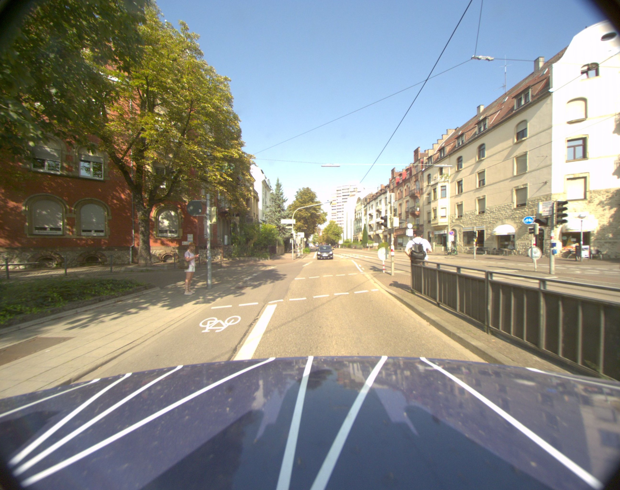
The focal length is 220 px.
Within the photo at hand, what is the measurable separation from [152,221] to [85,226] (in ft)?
12.5

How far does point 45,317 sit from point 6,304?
628mm

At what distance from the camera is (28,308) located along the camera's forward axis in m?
4.47

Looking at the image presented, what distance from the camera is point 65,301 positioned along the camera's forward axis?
5082 mm

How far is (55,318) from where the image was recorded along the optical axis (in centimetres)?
469

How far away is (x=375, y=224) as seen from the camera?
227 feet

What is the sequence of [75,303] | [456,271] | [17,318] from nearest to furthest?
1. [17,318]
2. [75,303]
3. [456,271]

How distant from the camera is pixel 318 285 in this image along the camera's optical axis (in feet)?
29.9

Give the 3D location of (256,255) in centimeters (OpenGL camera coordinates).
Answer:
(-544, -77, -2145)

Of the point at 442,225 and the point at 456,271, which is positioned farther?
the point at 442,225

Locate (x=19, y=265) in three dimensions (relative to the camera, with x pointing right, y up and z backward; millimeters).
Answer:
(-17618, -1122, -13170)

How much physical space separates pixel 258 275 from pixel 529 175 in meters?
28.0

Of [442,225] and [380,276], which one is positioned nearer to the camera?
[380,276]

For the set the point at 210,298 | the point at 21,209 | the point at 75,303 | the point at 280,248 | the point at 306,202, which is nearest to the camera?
the point at 75,303

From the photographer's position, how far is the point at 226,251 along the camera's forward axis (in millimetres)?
20662

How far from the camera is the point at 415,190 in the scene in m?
44.2

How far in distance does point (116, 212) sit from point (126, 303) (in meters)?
13.9

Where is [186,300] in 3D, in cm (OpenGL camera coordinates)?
(-397, -170, -695)

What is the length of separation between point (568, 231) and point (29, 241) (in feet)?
131

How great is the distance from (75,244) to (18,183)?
529 centimetres

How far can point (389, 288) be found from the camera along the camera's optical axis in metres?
7.85

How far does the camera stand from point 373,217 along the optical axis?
7086 cm

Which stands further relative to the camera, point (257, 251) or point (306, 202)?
point (306, 202)
